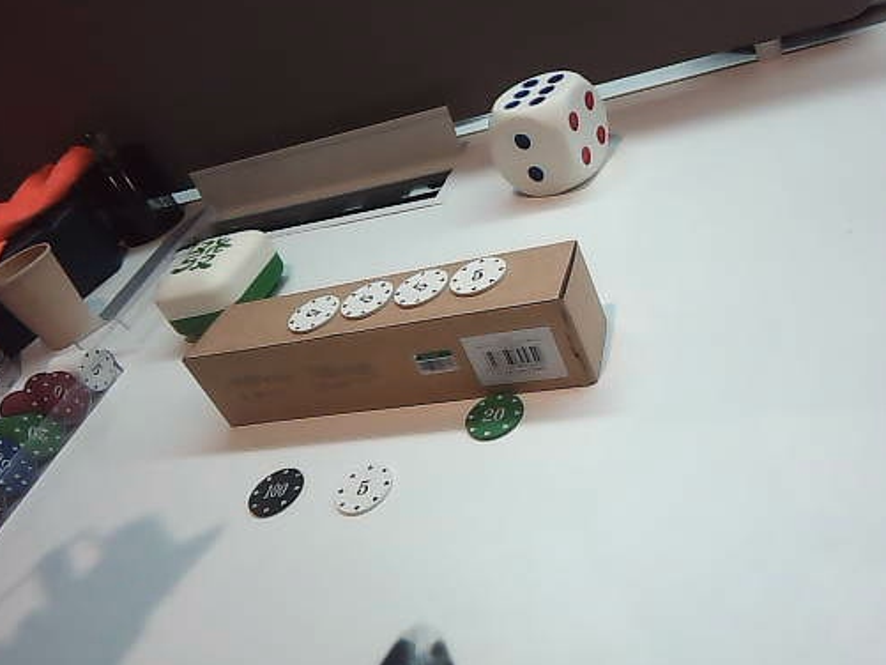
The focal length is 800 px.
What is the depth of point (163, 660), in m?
0.449
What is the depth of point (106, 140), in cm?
102.3
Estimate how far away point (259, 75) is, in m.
0.917
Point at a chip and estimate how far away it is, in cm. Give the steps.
Pixel: (494, 418)
Edge pixels: (466, 430), (522, 402)
Apparent size = √((522 - 466)² + (430 - 402)²) = 63 px
Physical size ≈ 3.9 cm
Depth = focal length × physical size / apparent size = 800 × 3.9 / 63 = 49.5 cm
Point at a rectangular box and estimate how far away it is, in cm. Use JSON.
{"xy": [397, 351], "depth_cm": 52.0}
